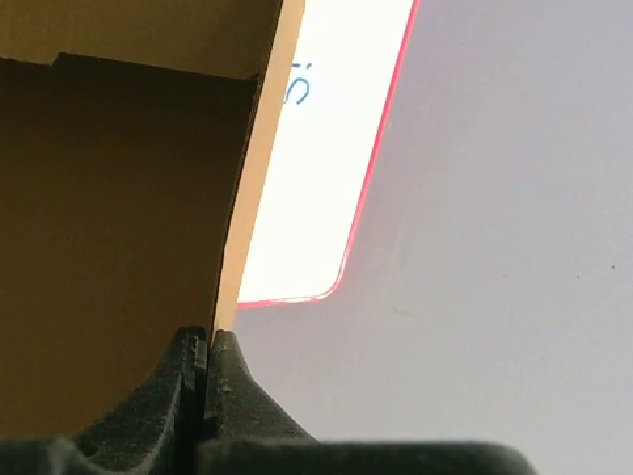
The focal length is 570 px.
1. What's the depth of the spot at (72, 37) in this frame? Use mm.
165 millimeters
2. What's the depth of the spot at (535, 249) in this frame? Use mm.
559 millimeters
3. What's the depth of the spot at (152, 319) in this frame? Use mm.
185 millimeters
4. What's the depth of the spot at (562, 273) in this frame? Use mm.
558 millimeters
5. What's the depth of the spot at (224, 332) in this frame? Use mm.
133 millimeters
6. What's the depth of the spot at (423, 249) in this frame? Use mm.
569 millimeters
